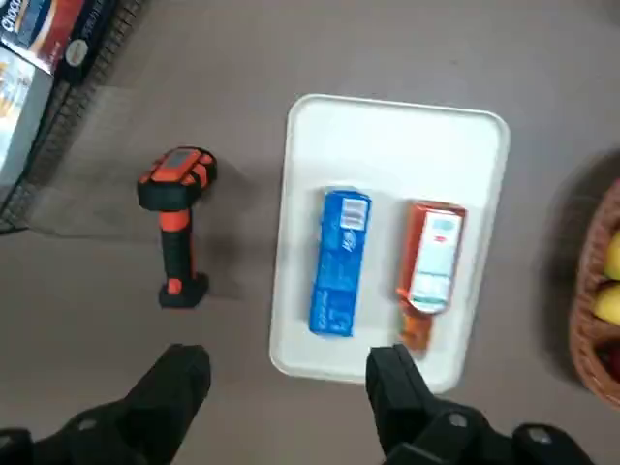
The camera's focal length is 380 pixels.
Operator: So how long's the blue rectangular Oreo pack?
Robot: Roughly 7.0 in at its longest.
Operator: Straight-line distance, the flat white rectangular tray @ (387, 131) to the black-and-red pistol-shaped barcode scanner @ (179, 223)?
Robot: Just about 10.6 in.
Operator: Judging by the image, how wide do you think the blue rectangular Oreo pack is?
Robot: That'd be about 2.0 in.
